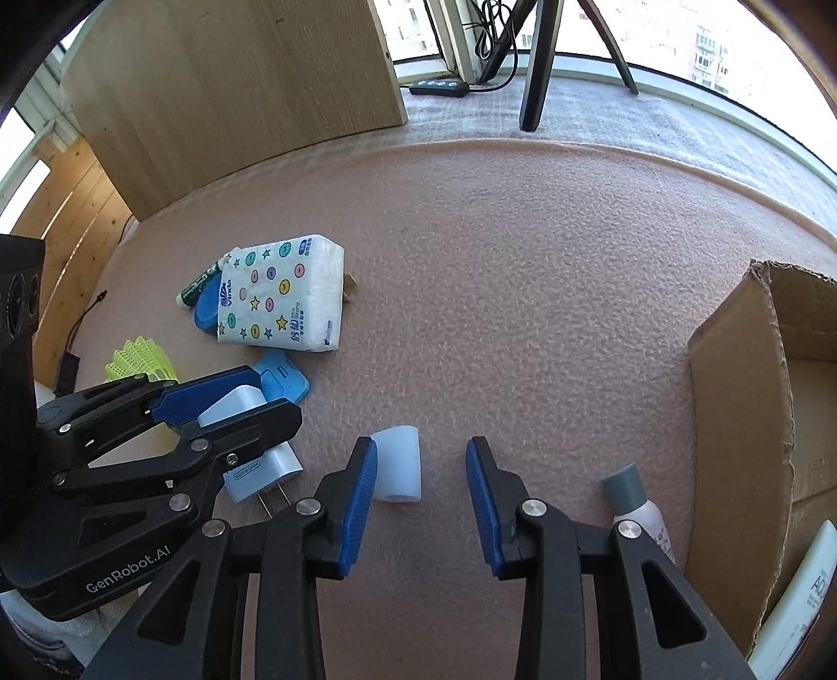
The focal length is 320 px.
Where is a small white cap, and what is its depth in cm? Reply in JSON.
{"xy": [400, 463], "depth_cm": 12.3}
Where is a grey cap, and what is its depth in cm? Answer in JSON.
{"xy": [636, 502], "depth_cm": 8.9}
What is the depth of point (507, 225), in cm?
16.3
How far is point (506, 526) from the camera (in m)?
0.072
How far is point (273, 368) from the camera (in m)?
0.162
